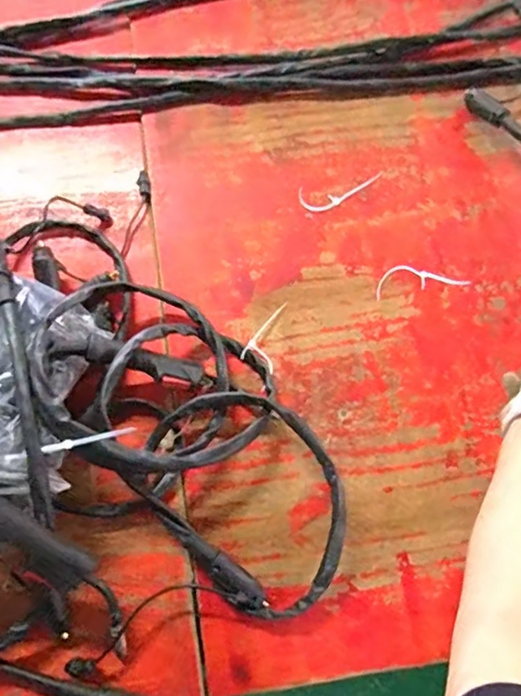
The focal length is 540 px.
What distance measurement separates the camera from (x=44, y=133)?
33.67 inches

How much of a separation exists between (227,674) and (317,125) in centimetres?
79.1

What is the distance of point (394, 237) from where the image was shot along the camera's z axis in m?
0.805

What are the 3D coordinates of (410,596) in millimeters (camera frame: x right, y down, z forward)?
(188, 313, 677)

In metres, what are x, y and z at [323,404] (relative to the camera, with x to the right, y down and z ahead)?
(0.087, 0.078, 0.742)

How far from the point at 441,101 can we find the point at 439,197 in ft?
0.552

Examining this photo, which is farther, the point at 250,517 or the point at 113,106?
the point at 113,106

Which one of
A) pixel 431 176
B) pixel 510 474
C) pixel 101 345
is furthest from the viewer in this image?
pixel 431 176

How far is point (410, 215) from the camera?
0.817 m

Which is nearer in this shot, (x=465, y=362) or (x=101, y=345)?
(x=101, y=345)

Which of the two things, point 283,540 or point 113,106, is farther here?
point 113,106

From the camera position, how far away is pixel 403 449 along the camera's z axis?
0.728m

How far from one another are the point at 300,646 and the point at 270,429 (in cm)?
27.3

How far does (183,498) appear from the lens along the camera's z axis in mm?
710

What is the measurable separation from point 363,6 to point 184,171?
0.430m

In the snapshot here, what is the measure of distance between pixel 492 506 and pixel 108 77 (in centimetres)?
82.6

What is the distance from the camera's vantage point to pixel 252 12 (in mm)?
912

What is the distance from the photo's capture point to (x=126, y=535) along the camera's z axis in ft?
2.310

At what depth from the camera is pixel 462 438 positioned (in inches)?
28.78

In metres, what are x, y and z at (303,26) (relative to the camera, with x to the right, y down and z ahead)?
(0.073, -0.545, 0.911)

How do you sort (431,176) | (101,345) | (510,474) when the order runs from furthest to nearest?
1. (431,176)
2. (101,345)
3. (510,474)

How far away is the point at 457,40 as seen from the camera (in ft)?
2.881

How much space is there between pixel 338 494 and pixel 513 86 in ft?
2.303
